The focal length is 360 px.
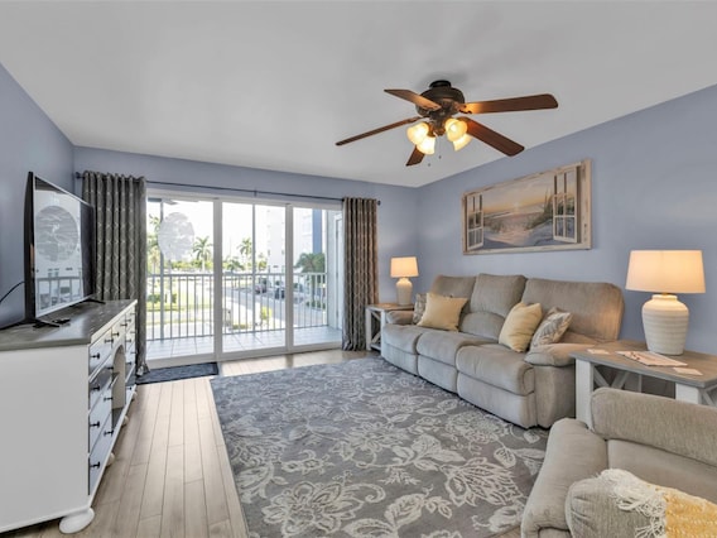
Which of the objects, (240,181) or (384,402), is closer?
(384,402)

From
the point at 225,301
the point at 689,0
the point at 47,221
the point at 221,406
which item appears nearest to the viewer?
the point at 689,0

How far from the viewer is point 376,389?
3430 mm

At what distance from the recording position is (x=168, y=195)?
4.19 metres

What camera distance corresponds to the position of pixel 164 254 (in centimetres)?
439

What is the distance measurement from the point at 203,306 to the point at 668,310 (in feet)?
15.8

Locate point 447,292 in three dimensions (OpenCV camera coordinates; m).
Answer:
(1.12, 0.29, 4.44)

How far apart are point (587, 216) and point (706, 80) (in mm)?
1187

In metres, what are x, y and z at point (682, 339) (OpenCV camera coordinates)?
(2.09, 0.45, 2.27)

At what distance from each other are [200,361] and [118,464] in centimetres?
223

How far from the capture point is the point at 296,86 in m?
2.50

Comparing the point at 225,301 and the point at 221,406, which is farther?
the point at 225,301

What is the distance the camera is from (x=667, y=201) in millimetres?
2704

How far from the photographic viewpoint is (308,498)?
187 cm

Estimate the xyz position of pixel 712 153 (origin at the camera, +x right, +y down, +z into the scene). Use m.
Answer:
(2.48, -0.81, 2.46)

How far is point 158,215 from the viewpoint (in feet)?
14.0

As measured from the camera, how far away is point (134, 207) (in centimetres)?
391

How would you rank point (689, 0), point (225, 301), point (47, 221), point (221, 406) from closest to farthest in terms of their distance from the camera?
point (689, 0) → point (47, 221) → point (221, 406) → point (225, 301)

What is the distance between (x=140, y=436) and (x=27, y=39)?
2547mm

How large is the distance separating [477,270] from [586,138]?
6.04 feet

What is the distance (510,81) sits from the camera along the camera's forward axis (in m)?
2.39

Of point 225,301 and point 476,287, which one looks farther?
point 225,301

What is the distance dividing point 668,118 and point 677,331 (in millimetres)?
1641
